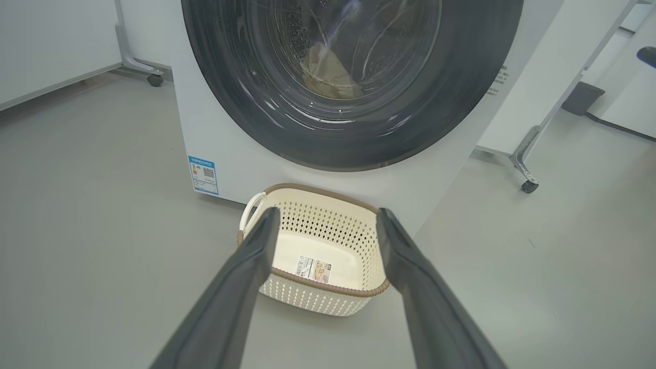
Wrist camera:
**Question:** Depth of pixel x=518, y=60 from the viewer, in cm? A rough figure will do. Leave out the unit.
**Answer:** 36

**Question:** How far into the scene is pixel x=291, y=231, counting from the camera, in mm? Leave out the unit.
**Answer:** 631

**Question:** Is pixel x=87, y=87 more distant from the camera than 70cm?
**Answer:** yes

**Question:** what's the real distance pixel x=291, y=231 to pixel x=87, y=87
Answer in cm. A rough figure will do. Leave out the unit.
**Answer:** 116

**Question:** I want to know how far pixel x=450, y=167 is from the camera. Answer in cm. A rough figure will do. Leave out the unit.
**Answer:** 49

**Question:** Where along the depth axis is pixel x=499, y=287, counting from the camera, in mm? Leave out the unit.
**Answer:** 645

